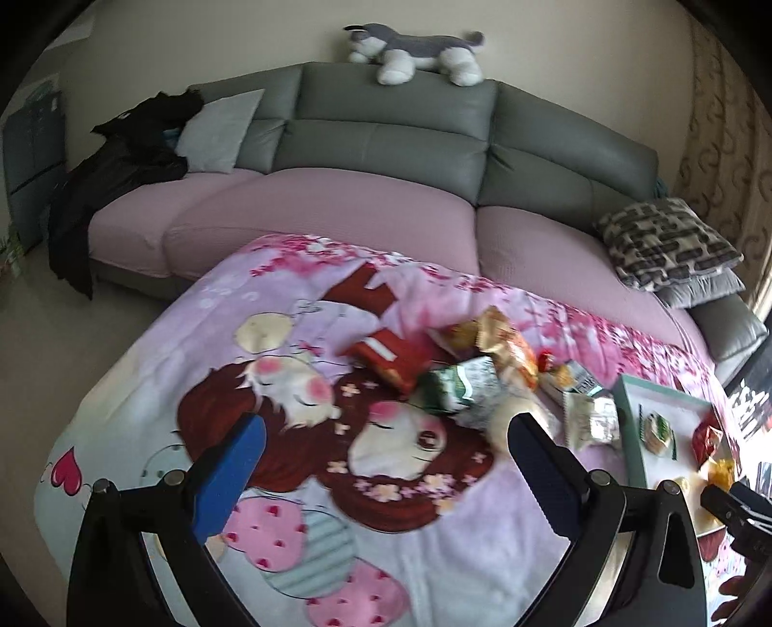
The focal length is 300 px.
Estimate the distance from the camera to the red snack box at (398, 362). (in cm) Return JSON.
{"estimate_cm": 27.3}
longest dimension the red snack box at (398, 362)
(in cm) Return JSON.
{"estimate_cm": 6.2}
From the cartoon-print blanket at (376, 510), how far is the red snack box at (398, 362) (cm)? Return JSON.
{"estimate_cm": 13.4}
Checking: how far is the cartoon-print blanket from my camera right now (cm)? Return JSON.
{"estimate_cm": 19.0}
